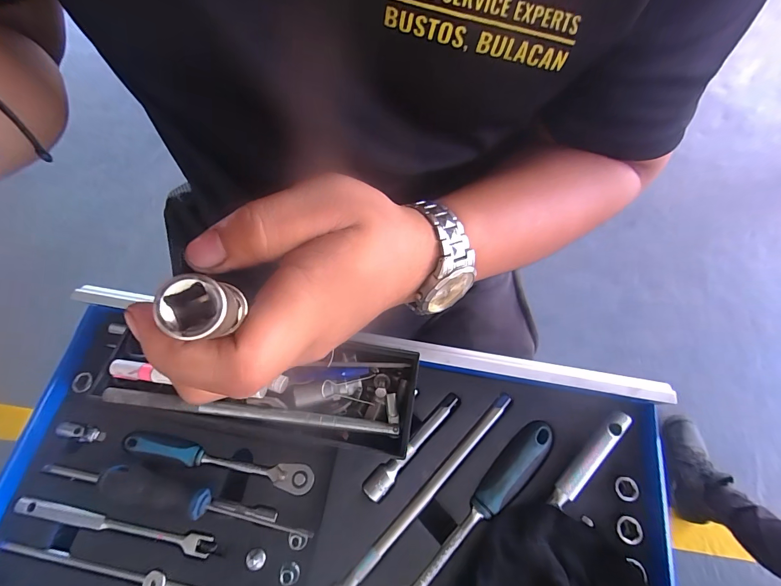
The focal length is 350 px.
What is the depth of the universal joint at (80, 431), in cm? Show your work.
Endpoints: (56, 428), (105, 438)
Actual size ≈ 5.0 cm
Apparent size = √((105 − 56)² + (438 − 428)²) = 50 px
Depth = focal length × actual size ÷ apparent size = 350 × 5.0 ÷ 50 = 35.0 cm
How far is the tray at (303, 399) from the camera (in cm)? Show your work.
Endpoints: (109, 361), (412, 409)
Actual size ≈ 29.1 cm
Apparent size = √((412 − 109)² + (409 − 361)²) = 307 px
Depth = focal length × actual size ÷ apparent size = 350 × 29.1 ÷ 307 = 33.2 cm
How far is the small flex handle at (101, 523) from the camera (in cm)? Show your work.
Endpoints: (13, 506), (215, 549)
Actual size ≈ 18.7 cm
Apparent size = √((215 − 13)² + (549 − 506)²) = 207 px
Depth = focal length × actual size ÷ apparent size = 350 × 18.7 ÷ 207 = 31.6 cm
